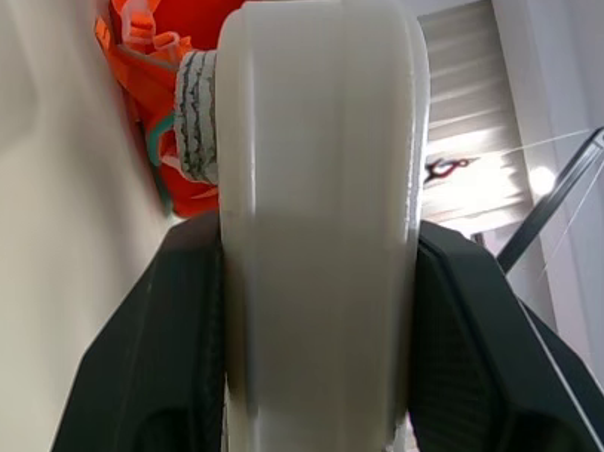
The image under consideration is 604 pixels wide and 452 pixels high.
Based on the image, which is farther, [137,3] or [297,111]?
[137,3]

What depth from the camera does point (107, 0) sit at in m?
0.40

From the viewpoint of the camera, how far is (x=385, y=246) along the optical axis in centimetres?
7.4

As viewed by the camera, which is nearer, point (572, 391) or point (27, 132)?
point (572, 391)

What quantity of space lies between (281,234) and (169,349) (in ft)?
0.07

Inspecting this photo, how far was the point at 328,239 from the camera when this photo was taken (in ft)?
0.24

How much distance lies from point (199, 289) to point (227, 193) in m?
0.01

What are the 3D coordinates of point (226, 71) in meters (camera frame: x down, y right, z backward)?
(-0.020, -0.010, -0.073)

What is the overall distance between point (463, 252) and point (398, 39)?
2.8 centimetres

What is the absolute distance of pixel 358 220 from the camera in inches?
2.88

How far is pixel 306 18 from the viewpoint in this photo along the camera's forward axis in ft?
0.24

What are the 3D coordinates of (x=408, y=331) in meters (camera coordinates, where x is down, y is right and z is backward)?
(0.014, 0.014, -0.080)

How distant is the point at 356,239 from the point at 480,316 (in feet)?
0.06

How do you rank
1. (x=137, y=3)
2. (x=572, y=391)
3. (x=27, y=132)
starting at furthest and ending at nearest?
(x=137, y=3) > (x=27, y=132) > (x=572, y=391)

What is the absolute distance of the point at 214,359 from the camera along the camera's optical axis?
0.07m

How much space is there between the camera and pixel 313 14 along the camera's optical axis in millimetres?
73

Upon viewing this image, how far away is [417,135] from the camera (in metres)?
0.07

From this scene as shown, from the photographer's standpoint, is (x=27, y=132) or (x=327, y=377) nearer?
(x=327, y=377)

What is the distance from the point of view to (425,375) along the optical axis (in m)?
0.08

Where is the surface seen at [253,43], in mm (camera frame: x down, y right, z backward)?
(-23, -6, -72)

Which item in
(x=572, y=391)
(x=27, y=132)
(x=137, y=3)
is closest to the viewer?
(x=572, y=391)

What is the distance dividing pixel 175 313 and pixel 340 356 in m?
0.03
